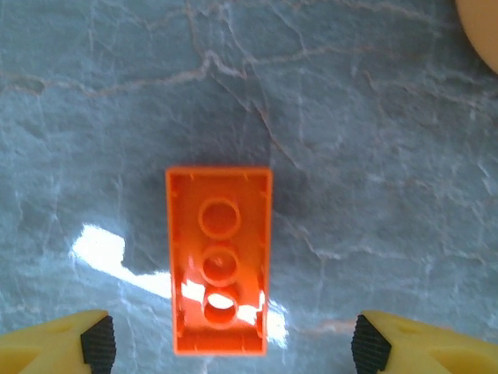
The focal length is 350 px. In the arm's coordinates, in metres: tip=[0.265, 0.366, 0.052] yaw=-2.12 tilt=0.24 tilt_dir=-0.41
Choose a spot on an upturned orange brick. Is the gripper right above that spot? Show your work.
Upturned orange brick: at (218, 260)
Going straight down, the gripper lands at: (235, 290)
Offset right in the image ~ -0.005 m
Offset up in the image ~ 0.011 m
Image right, in the arm's axes = (cos(yaw), sin(yaw)) = (cos(-2.12), sin(-2.12)) = (-0.522, -0.853)
Image up, in the arm's axes = (-sin(yaw), cos(yaw)) = (0.853, -0.522)
Move = offset right * image right + offset up * image up = -0.005 * (-0.522, -0.853) + 0.011 * (0.853, -0.522) = (0.012, -0.001) m
New position = tip + move = (0.265, 0.366) + (0.012, -0.001) = (0.277, 0.365) m
Length of the move = sqrt(0.012**2 + (-0.001)**2) = 0.012 m
Lined up (within 0.02 m)? 0.012 < 0.02, so yes
